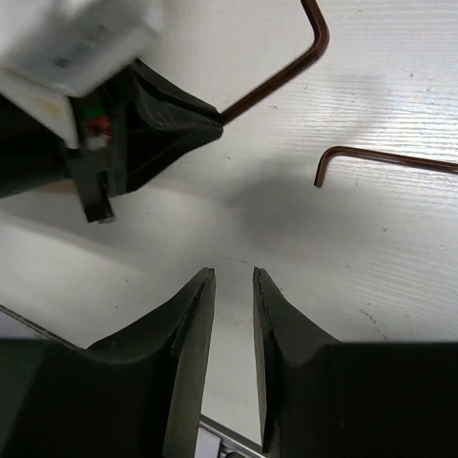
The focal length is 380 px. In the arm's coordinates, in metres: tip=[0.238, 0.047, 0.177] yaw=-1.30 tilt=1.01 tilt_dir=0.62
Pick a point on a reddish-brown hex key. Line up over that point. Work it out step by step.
Reddish-brown hex key: pixel (438, 166)
Going straight down, the gripper lands at: (342, 261)
Error right in the image ≈ 0.069 m
Error up in the image ≈ 0.069 m
Image right, in the arm's axes = (cos(yaw), sin(yaw)) = (cos(-1.30), sin(-1.30)) = (0.267, -0.964)
Image up, in the arm's axes = (-sin(yaw), cos(yaw)) = (0.964, 0.267)
Move = error right × image right + error up × image up = 0.069 × (0.267, -0.964) + 0.069 × (0.964, 0.267) = (0.085, -0.048) m
New position = tip + move = (0.238, 0.047) + (0.085, -0.048) = (0.323, -0.001) m
Distance to move = √(0.085² + (-0.048)²) = 0.098 m
Lined up before moving (within 0.02 m)? 0.098 ≥ 0.02, so no
